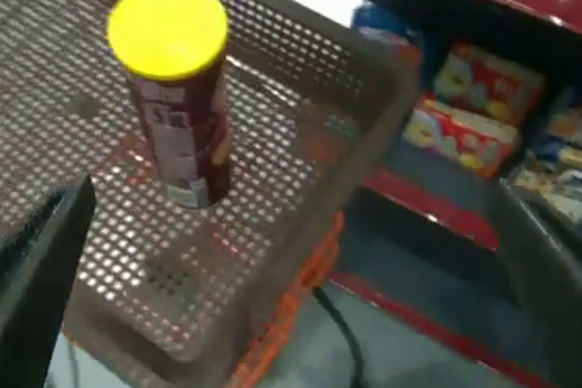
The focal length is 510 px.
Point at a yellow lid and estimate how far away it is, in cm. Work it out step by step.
Position in the image: (168, 14)
Endpoints: (108, 31), (226, 31)
Size in pixels = 226 - 108 = 118 px
Physical size ~ 7.6 cm
Depth = focal length * physical size / size in pixels = 510 * 7.6 / 118 = 32.8 cm
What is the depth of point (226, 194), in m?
0.506
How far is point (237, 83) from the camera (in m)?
0.544
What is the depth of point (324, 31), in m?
0.485
